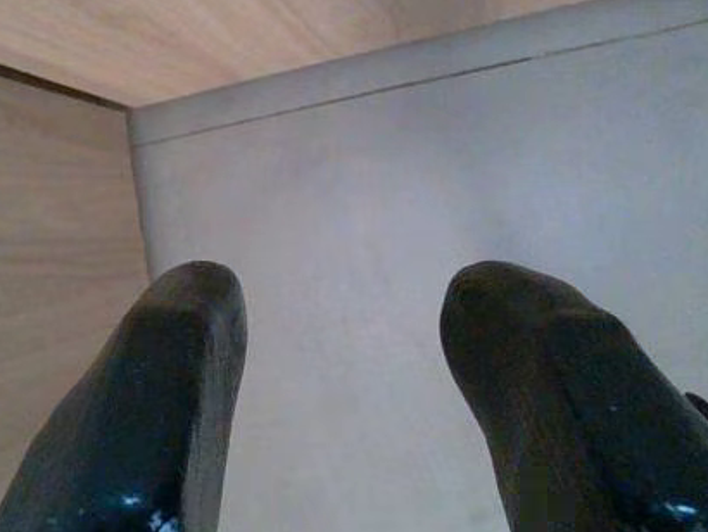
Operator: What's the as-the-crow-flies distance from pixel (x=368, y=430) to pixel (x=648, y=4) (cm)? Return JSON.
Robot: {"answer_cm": 48.7}
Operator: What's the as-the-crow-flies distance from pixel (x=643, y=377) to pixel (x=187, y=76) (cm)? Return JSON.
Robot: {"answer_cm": 61.1}
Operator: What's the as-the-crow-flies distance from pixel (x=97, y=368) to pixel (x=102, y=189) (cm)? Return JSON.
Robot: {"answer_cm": 64.5}
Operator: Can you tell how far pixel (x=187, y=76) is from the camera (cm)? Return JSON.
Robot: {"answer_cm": 62.3}
